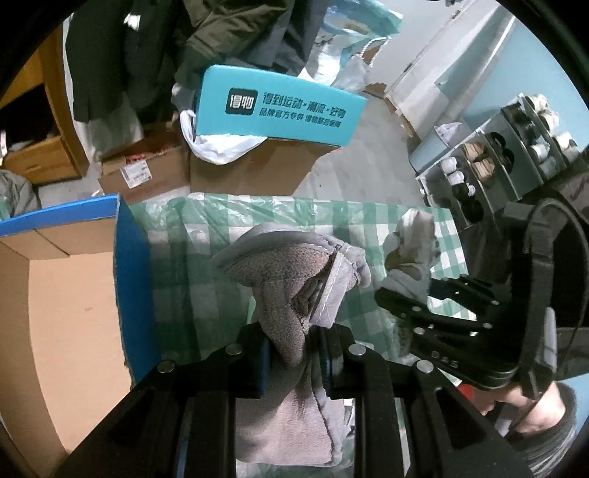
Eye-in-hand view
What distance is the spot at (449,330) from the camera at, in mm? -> 125 mm.
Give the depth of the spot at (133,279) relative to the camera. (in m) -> 0.146 m.
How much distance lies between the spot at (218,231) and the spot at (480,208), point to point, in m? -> 1.185 m.
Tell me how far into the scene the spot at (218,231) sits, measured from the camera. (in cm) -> 25.3 cm.
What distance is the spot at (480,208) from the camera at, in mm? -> 826 mm.
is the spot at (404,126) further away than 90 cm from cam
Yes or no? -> Yes.
